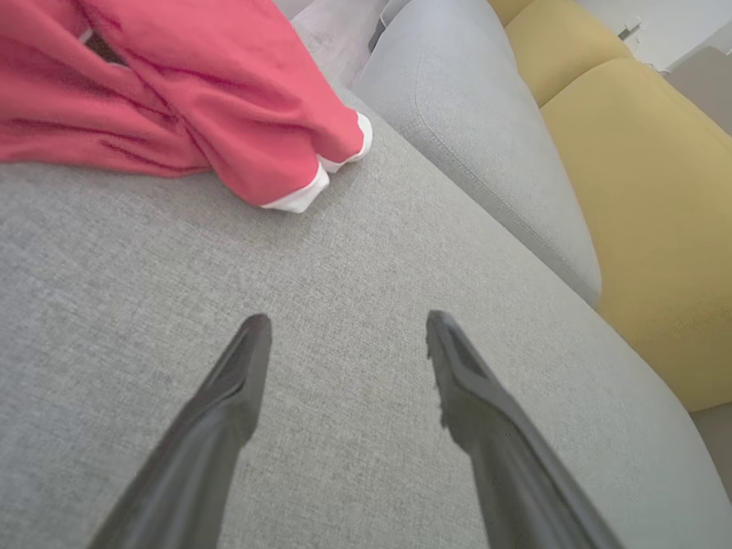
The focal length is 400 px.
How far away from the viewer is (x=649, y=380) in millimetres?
532

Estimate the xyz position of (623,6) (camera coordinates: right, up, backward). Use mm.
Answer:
(1383, 1445, -2194)

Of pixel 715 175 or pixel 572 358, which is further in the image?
pixel 715 175

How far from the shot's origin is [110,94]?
0.506 feet

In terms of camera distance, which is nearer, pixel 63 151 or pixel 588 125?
pixel 63 151

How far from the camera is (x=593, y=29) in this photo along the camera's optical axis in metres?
1.649

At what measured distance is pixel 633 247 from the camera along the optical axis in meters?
0.879

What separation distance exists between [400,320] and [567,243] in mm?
626

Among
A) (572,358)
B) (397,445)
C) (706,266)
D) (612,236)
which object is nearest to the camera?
(397,445)

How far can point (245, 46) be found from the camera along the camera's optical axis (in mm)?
176

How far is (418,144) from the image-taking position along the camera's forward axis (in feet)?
2.042

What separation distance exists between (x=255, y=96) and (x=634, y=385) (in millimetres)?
506

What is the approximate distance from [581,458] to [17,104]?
0.375m

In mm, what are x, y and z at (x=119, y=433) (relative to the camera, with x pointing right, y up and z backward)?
(-81, -53, -125)

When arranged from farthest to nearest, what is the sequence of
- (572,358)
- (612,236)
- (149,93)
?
(612,236)
(572,358)
(149,93)

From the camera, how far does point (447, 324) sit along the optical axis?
0.319 ft

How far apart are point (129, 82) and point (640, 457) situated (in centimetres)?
47.5

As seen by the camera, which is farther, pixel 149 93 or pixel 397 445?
pixel 397 445

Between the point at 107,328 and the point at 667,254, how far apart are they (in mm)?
967

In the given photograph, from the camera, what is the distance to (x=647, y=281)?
80.6 centimetres

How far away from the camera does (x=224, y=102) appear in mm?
165

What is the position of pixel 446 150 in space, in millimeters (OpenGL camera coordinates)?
(122, 190, -627)

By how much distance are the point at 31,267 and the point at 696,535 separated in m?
0.565
